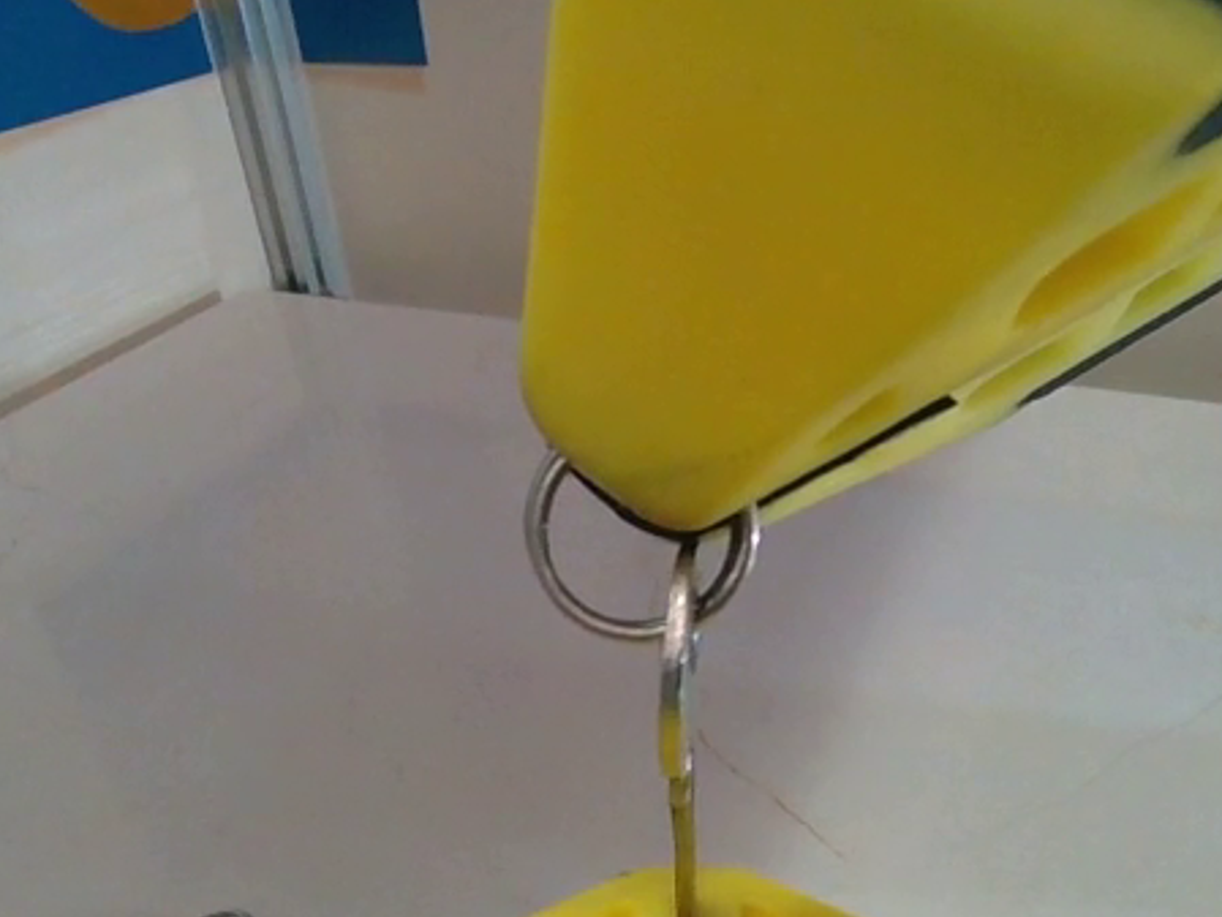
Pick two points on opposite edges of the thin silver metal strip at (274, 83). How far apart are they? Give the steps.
Physical size ~ 5.2 cm
Endpoints: (224, 94), (304, 77)
Apparent size = sqrt((304 - 224)**2 + (94 - 77)**2) = 82 px
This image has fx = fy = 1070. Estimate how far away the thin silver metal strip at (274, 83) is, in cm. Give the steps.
Distance from the camera = focal length * physical size / apparent size = 1070 * 5.2 / 82 = 67.9 cm
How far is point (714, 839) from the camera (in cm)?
30.6
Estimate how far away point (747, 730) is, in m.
0.343
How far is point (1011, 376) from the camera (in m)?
0.078
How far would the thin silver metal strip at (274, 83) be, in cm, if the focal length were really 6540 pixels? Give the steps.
Distance from the camera = focal length * physical size / apparent size = 6540 * 5.2 / 82 = 414.7 cm
